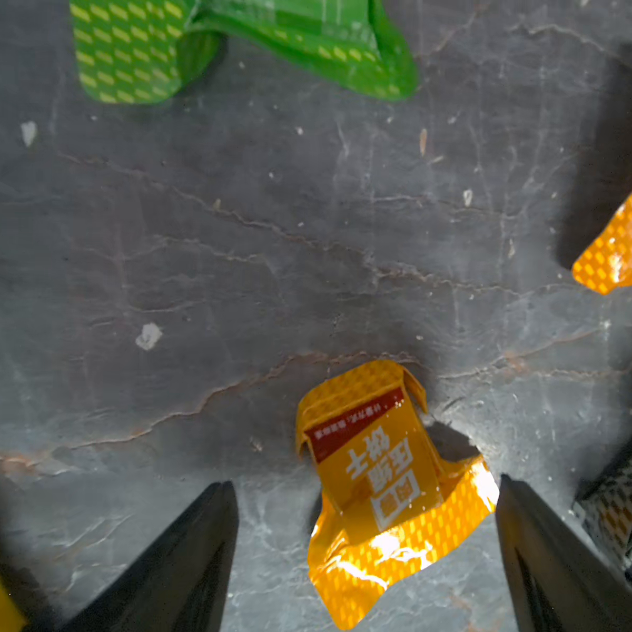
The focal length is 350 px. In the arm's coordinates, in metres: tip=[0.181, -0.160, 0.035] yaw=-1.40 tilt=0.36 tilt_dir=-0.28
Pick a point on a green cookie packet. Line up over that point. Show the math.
Green cookie packet: pixel (146, 47)
Spot straight below the gripper: (357, 491)
Gap right in the image ≈ -0.049 m
Gap up in the image ≈ 0.110 m
Image right, in the arm's axes = (cos(yaw), sin(yaw)) = (cos(-1.40), sin(-1.40)) = (0.170, -0.985)
Image up, in the arm's axes = (-sin(yaw), cos(yaw)) = (0.985, 0.170)
Move = gap right × image right + gap up × image up = -0.049 × (0.170, -0.985) + 0.110 × (0.985, 0.170) = (0.100, 0.067) m
New position = tip + move = (0.181, -0.160) + (0.100, 0.067) = (0.281, -0.093) m
Distance to move = √(0.100² + 0.067²) = 0.120 m
Already lined up (within 0.02 m)? 0.120 ≥ 0.02, so no
